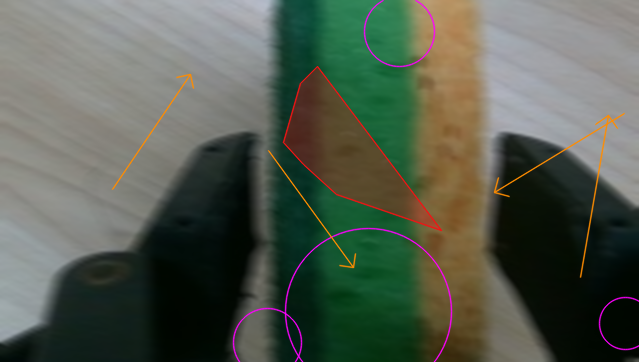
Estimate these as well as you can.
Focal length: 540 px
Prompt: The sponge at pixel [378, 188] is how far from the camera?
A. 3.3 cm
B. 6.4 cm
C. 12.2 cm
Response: B.

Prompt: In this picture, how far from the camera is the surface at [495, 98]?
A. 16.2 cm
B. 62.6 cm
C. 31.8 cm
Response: A.

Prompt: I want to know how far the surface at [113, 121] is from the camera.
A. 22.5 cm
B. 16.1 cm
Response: B.

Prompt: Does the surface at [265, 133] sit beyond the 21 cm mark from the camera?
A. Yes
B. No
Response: B.

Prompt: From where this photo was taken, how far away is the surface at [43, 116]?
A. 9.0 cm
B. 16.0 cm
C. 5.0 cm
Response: B.

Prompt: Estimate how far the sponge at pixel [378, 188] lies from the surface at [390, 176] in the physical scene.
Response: 0.2 cm

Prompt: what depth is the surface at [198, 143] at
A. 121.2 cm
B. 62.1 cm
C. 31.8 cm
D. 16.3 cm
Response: D.

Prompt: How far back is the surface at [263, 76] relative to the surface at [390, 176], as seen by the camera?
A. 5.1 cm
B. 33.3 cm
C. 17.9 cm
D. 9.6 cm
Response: D.

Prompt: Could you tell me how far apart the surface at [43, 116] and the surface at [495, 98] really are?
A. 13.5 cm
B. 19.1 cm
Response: A.

